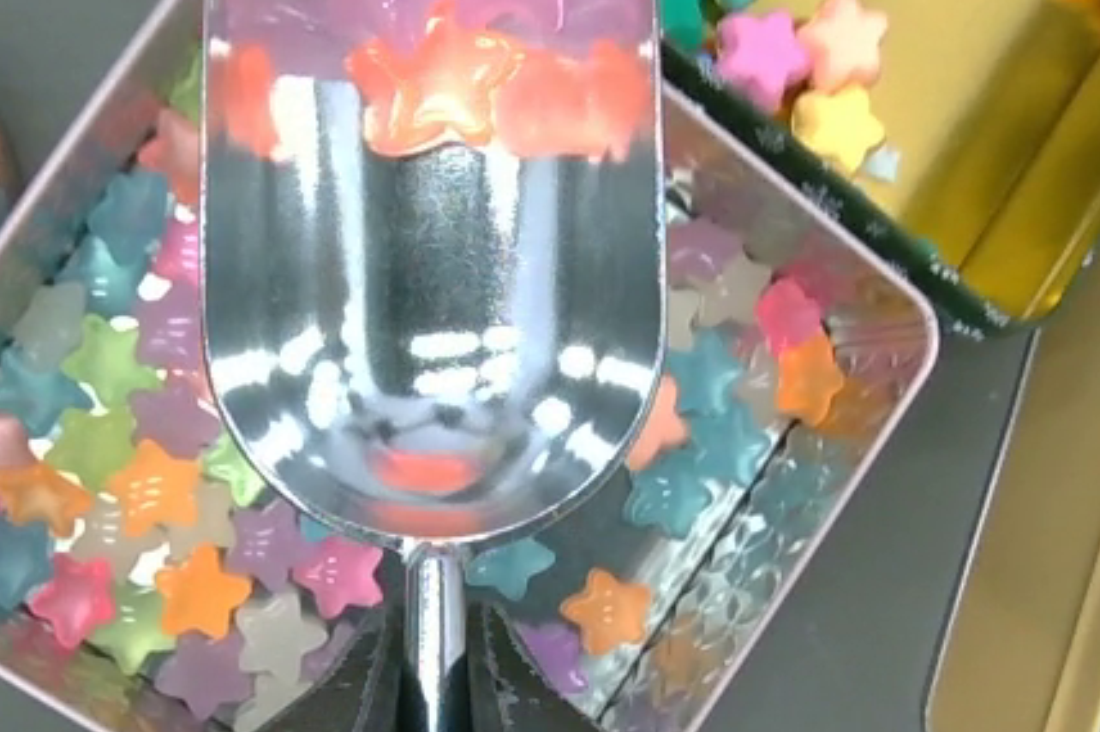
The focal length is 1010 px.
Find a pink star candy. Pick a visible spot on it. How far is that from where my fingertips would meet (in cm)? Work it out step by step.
Where the fingertips would meet: at (439, 636), depth: about 14.9 cm
Pink star candy: at (764, 60), depth: about 24.0 cm
Forward = object depth - fingertip depth = 24.0 - 14.9 = 9.1 cm
Right of the fingertips: about 7.6 cm
Down from the fingertips: about -12.6 cm
Total distance = sqrt(forward^2 + right^2 + down^2) = sqrt(9.1^2 + 7.6^2 + (-12.6)^2) = 17.3 cm
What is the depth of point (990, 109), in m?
0.274
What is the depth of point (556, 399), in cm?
11.8
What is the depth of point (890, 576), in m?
0.281
